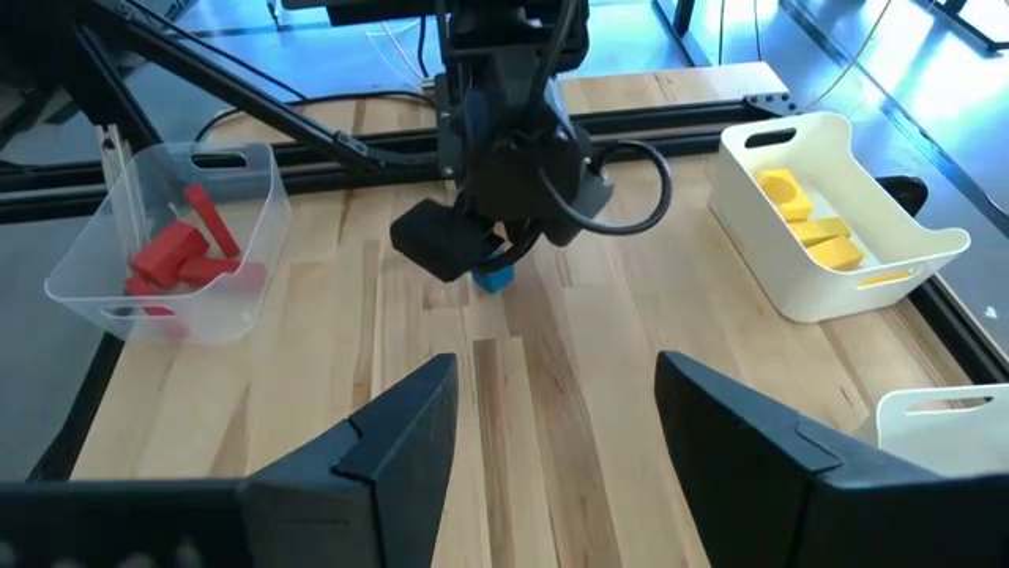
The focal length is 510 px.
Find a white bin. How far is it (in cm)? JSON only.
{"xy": [814, 292], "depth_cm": 42.5}
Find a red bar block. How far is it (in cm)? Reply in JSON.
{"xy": [201, 269], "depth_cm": 49.3}
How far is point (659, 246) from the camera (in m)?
0.52
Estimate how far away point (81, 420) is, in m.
0.41
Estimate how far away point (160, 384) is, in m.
0.43
